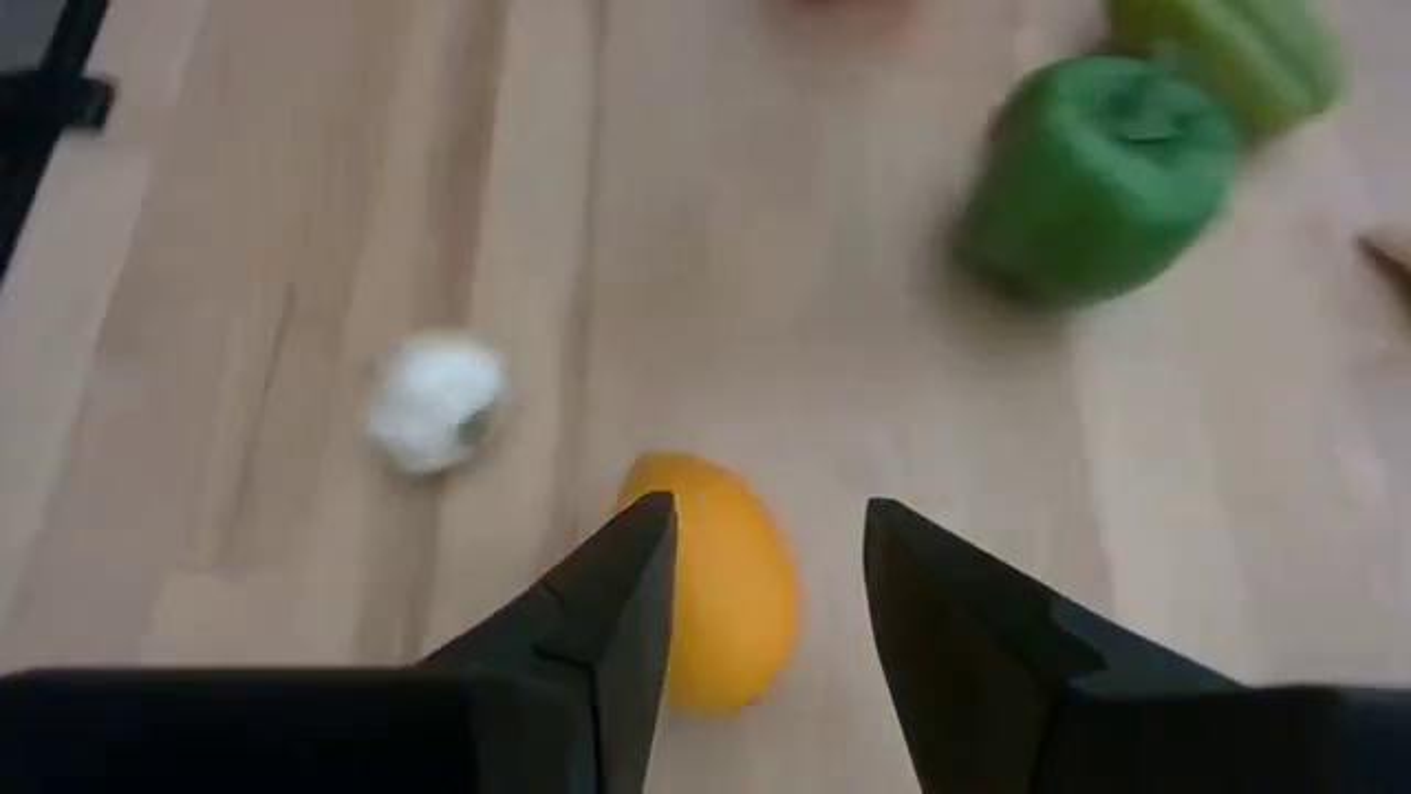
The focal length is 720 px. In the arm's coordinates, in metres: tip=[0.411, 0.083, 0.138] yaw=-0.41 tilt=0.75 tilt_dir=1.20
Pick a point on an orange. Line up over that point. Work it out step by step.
Orange: at (737, 576)
Spot straight below the gripper: (763, 600)
Offset right in the image ≈ -0.007 m
Offset up in the image ≈ 0.006 m
Image right, in the arm's axes = (cos(yaw), sin(yaw)) = (cos(-0.41), sin(-0.41)) = (0.917, -0.399)
Image up, in the arm's axes = (-sin(yaw), cos(yaw)) = (0.399, 0.917)
Move = offset right × image right + offset up × image up = -0.007 × (0.917, -0.399) + 0.006 × (0.399, 0.917) = (-0.004, 0.008) m
Target = tip + move = (0.411, 0.083) + (-0.004, 0.008) = (0.407, 0.091) m
Distance to move = √((-0.004)² + 0.008²) = 0.009 m
Lined up to begin with (within 0.02 m)? 0.009 < 0.02, so yes
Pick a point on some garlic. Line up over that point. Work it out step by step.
Garlic: at (437, 395)
Spot straight below the gripper: (763, 600)
Offset right in the image ≈ -0.101 m
Offset up in the image ≈ 0.062 m
Image right, in the arm's axes = (cos(yaw), sin(yaw)) = (cos(-0.41), sin(-0.41)) = (0.917, -0.399)
Image up, in the arm's axes = (-sin(yaw), cos(yaw)) = (0.399, 0.917)
Move = offset right × image right + offset up × image up = -0.101 × (0.917, -0.399) + 0.062 × (0.399, 0.917) = (-0.068, 0.097) m
Target = tip + move = (0.411, 0.083) + (-0.068, 0.097) = (0.343, 0.180) m
Distance to move = √((-0.068)² + 0.097²) = 0.118 m
Lined up to begin with (within 0.02 m)? 0.118 ≥ 0.02, so no
